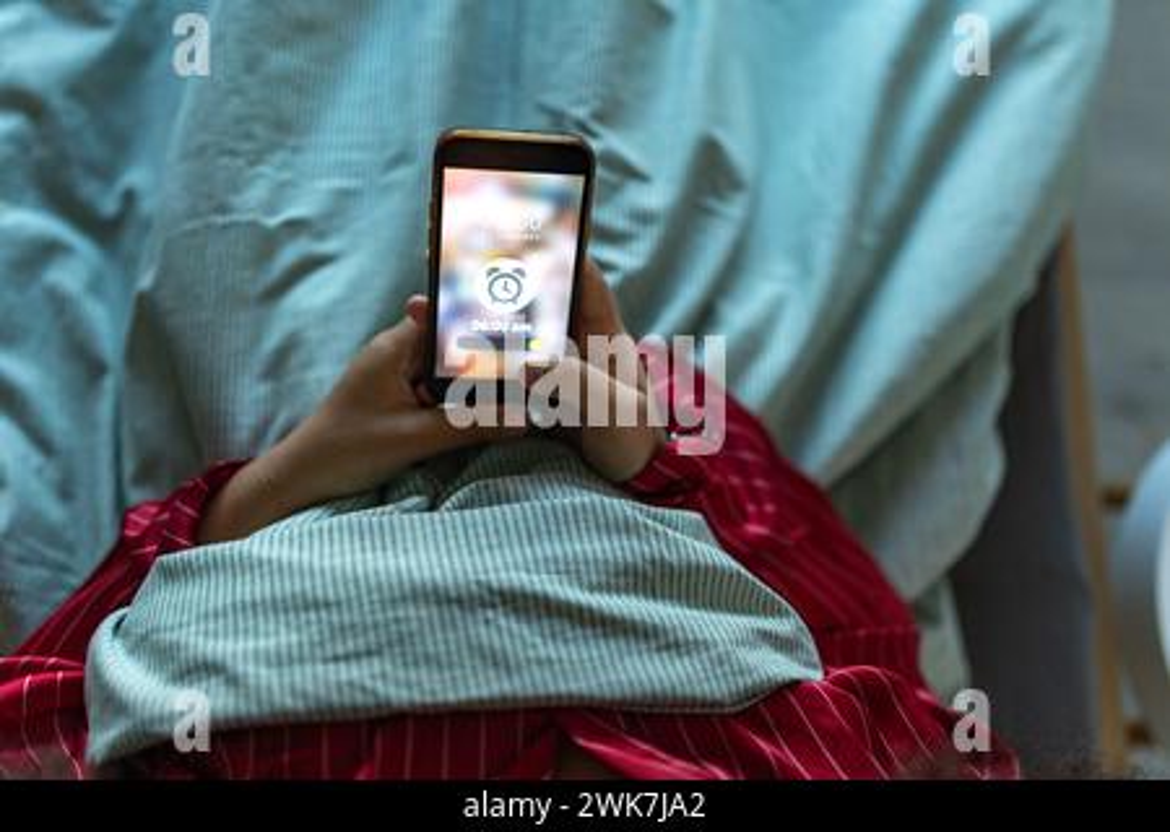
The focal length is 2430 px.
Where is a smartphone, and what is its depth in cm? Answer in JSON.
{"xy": [505, 250], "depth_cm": 122.5}
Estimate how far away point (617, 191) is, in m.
1.511
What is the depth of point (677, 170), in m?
1.525
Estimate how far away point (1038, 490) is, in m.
1.714
